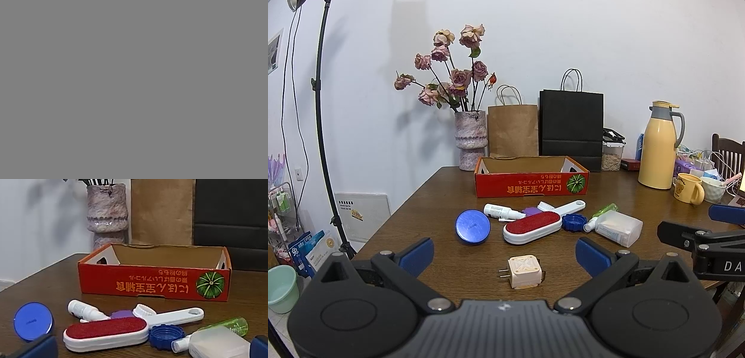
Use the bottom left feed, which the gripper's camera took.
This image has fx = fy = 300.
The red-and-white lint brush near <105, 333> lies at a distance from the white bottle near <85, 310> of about 102 millimeters.
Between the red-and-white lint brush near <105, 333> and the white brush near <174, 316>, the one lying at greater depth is the white brush.
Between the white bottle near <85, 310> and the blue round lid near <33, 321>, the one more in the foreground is the blue round lid.
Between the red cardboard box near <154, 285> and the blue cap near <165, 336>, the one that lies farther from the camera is the red cardboard box.
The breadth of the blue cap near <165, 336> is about 47 millimeters.
